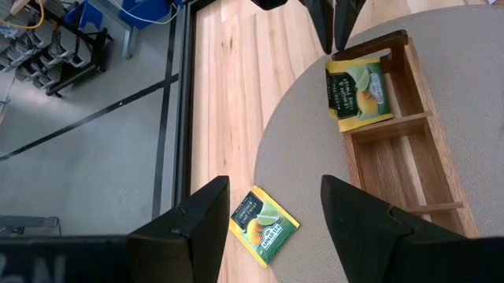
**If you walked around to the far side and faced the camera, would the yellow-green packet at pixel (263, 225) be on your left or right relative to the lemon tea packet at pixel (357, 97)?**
right

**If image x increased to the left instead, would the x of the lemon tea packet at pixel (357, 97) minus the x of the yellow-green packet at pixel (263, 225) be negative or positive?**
negative

